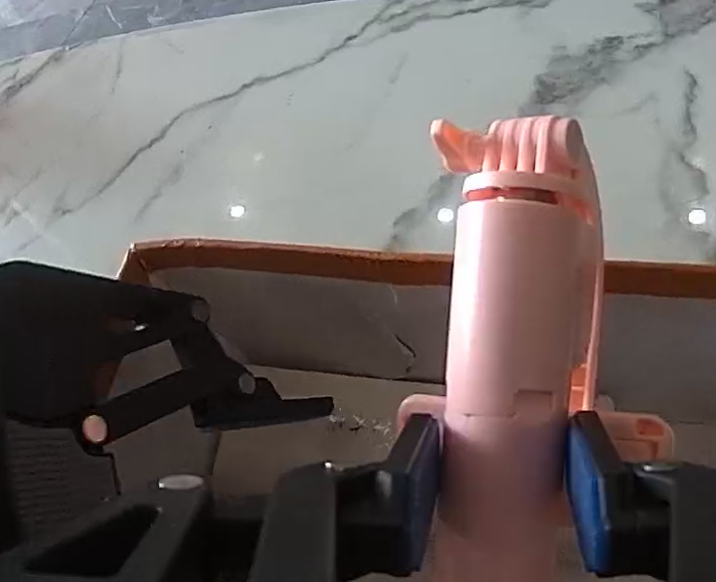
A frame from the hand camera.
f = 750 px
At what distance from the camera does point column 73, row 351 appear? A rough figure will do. 212 mm
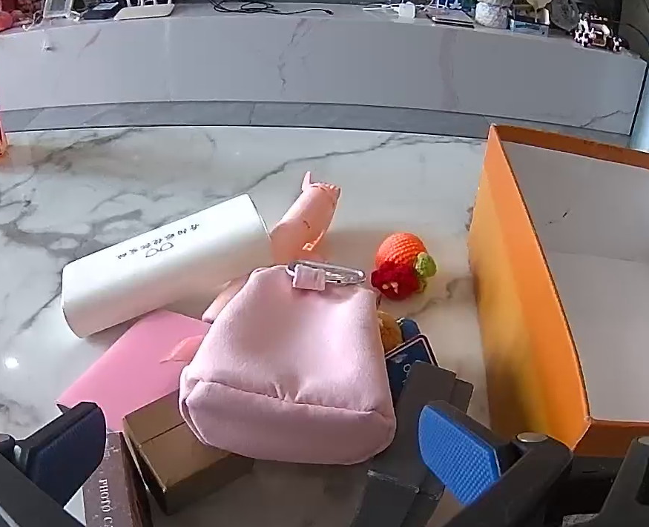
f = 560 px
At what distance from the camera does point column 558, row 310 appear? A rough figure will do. 245 mm
